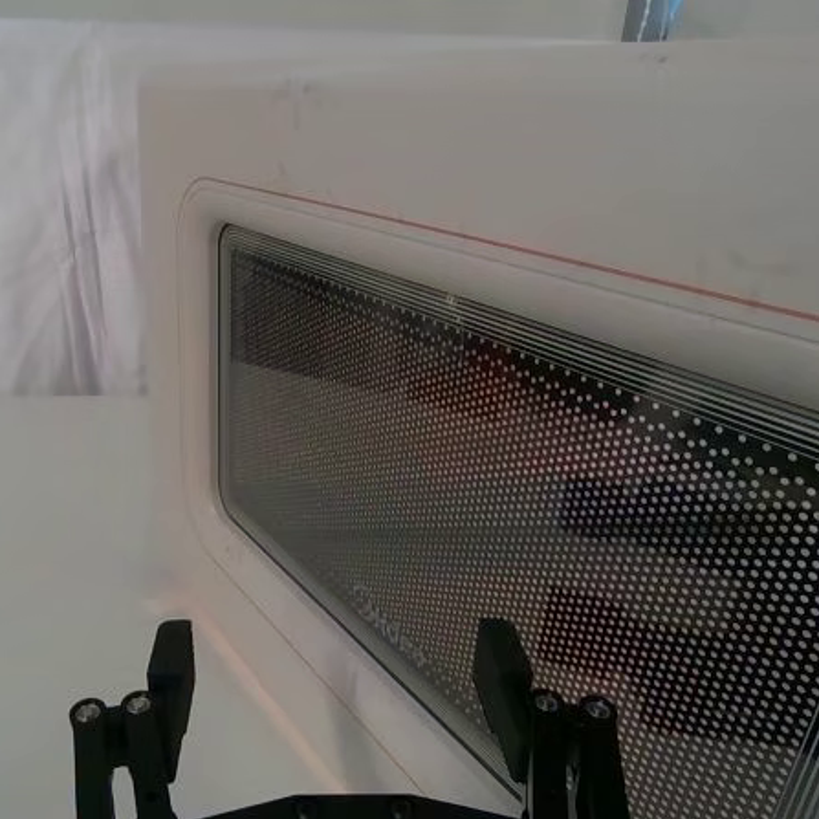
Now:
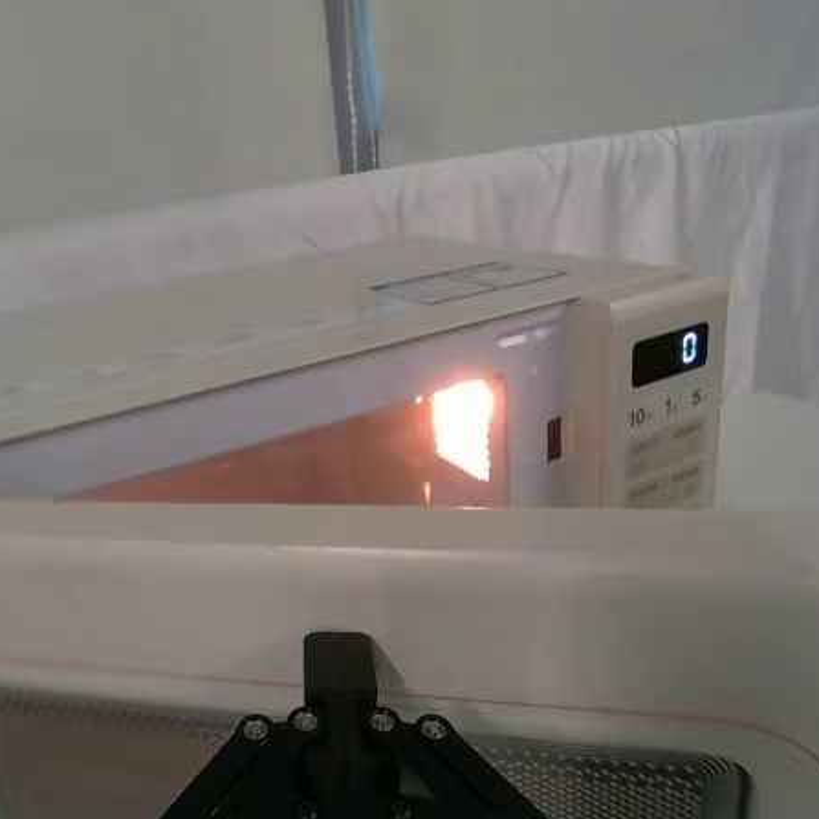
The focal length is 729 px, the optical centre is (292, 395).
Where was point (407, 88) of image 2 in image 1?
out of view
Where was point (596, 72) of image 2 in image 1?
out of view
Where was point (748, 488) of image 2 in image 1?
out of view
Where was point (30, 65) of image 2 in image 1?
out of view
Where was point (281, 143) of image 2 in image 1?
[564, 25]
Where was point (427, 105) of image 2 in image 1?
[732, 10]
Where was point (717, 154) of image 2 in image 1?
out of view
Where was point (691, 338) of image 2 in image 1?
out of view
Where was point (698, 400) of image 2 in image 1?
out of view
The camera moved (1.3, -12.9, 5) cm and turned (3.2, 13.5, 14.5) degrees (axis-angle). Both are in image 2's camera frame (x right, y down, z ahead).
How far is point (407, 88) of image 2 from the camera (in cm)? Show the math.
In image 1: out of view, so can't triangulate
Depth ~ 89.9 cm
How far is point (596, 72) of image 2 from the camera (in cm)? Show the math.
In image 1: out of view, so can't triangulate
Depth ~ 97.6 cm
